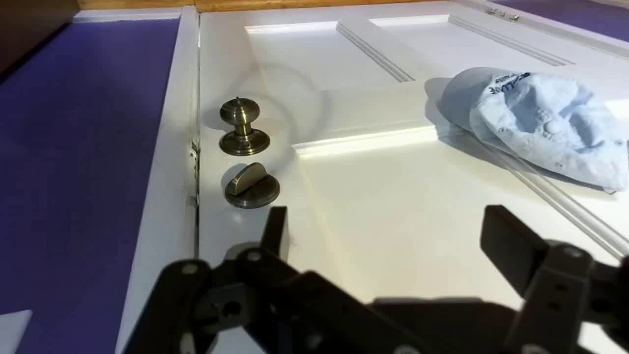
Q1. Depth of point <192, 132> from the viewer? No need to be exact.
A1. Roughly 52 centimetres from the viewpoint.

Q2. Give me the direct distance from point <192, 132> to point <399, 64>. No need to be exact.
A2. Roughly 48 centimetres in a straight line.

Q3. camera to point <572, 238> longer than camera to point <458, 55>? True or false?
A3. False

